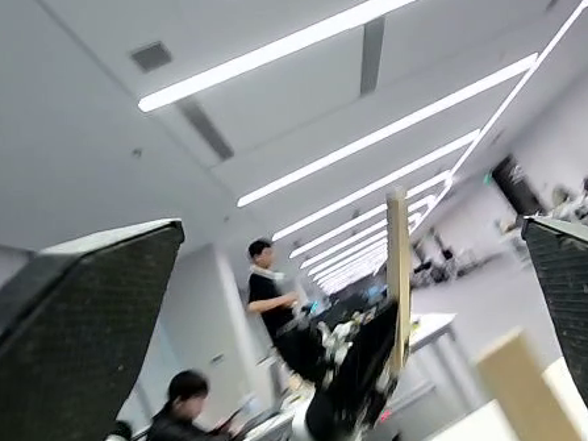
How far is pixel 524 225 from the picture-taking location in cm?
8.9

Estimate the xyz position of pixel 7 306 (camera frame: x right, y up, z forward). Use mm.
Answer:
(-39, -12, 61)

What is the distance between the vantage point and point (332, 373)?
31.9cm

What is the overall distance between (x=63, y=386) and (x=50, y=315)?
12 mm

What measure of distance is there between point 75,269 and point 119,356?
21mm

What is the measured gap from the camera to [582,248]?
0.221 ft

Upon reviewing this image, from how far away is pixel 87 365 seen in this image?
7.0cm

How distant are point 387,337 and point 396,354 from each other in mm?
20

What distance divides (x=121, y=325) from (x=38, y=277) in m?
0.019

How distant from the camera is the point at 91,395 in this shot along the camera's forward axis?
0.071 m

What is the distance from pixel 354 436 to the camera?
345mm

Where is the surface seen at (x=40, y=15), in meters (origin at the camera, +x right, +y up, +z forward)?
(-1.043, 0.853, 1.776)

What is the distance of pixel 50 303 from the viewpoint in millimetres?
62

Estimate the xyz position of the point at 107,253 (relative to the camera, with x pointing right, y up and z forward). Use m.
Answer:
(-0.031, -0.005, 0.073)

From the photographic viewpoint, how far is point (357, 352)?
31.7 cm

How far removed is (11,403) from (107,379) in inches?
0.74

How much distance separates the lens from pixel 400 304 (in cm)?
33.0
